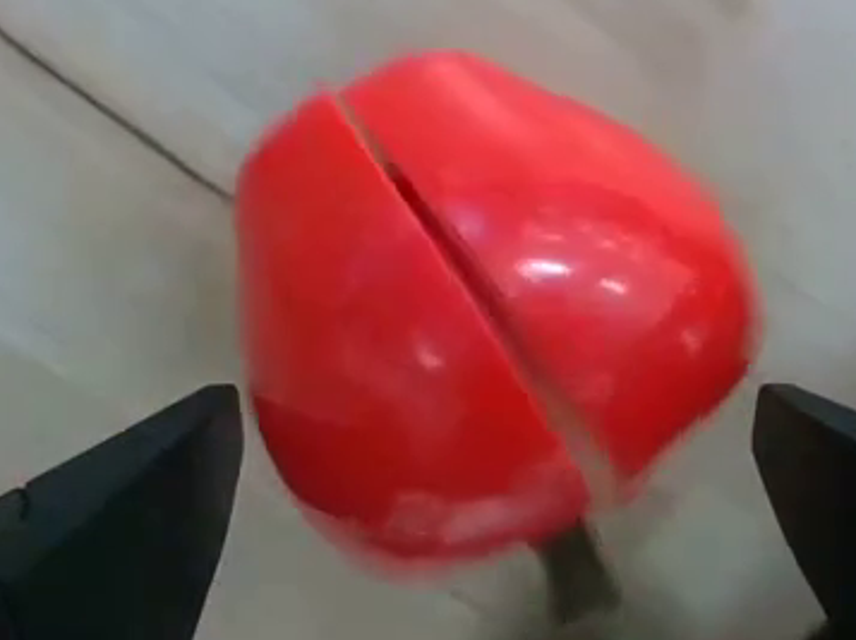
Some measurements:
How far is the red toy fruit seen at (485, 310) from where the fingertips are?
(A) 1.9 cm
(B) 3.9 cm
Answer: B
